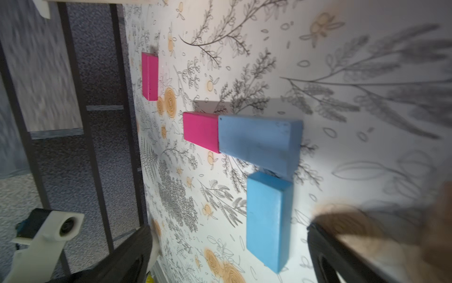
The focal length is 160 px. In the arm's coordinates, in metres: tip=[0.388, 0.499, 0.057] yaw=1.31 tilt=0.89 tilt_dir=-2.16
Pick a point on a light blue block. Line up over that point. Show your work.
Light blue block: at (269, 191)
Where the gripper would land: (258, 214)
Gap right in the image ≈ 0.008 m
Gap up in the image ≈ 0.020 m
Image right, in the arm's axes = (cos(yaw), sin(yaw)) = (cos(1.31), sin(1.31)) = (0.258, 0.966)
Image up, in the arm's axes = (-sin(yaw), cos(yaw)) = (-0.966, 0.258)
Move = gap right × image right + gap up × image up = 0.008 × (0.258, 0.966) + 0.020 × (-0.966, 0.258) = (-0.017, 0.013) m
Goal = tip + move = (0.388, 0.499) + (-0.017, 0.013) = (0.371, 0.512) m
Length of the move = √((-0.017)² + 0.013²) = 0.021 m
Lined up before moving (within 0.02 m)? 0.021 ≥ 0.02, so no
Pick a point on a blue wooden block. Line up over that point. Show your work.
Blue wooden block: at (262, 140)
Where the gripper would land: (258, 214)
Gap right in the image ≈ 0.002 m
Gap up in the image ≈ 0.050 m
Image right, in the arm's axes = (cos(yaw), sin(yaw)) = (cos(1.31), sin(1.31)) = (0.258, 0.966)
Image up, in the arm's axes = (-sin(yaw), cos(yaw)) = (-0.966, 0.258)
Move = gap right × image right + gap up × image up = 0.002 × (0.258, 0.966) + 0.050 × (-0.966, 0.258) = (-0.048, 0.015) m
Goal = tip + move = (0.388, 0.499) + (-0.048, 0.015) = (0.340, 0.514) m
Length of the move = √((-0.048)² + 0.015²) = 0.050 m
Lined up before moving (within 0.02 m)? 0.050 ≥ 0.02, so no
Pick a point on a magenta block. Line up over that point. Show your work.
Magenta block: at (149, 61)
Where the gripper would land: (258, 214)
Gap right in the image ≈ -0.196 m
Gap up in the image ≈ 0.129 m
Image right, in the arm's axes = (cos(yaw), sin(yaw)) = (cos(1.31), sin(1.31)) = (0.258, 0.966)
Image up, in the arm's axes = (-sin(yaw), cos(yaw)) = (-0.966, 0.258)
Move = gap right × image right + gap up × image up = -0.196 × (0.258, 0.966) + 0.129 × (-0.966, 0.258) = (-0.175, -0.156) m
Goal = tip + move = (0.388, 0.499) + (-0.175, -0.156) = (0.213, 0.343) m
Length of the move = √((-0.175)² + (-0.156)²) = 0.234 m
Lined up before moving (within 0.02 m)? 0.234 ≥ 0.02, so no
